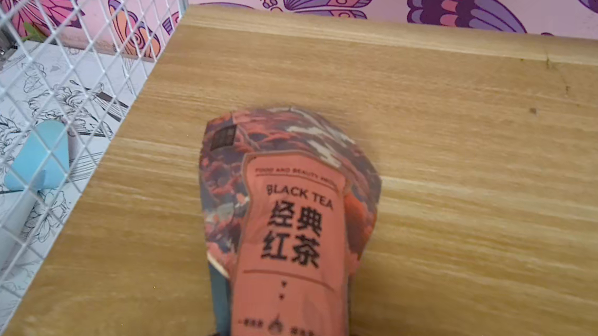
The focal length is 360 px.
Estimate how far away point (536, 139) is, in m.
0.14
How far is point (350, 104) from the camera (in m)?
0.16
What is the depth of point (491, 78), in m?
0.16
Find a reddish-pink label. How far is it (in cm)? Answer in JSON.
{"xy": [290, 289], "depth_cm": 7.8}
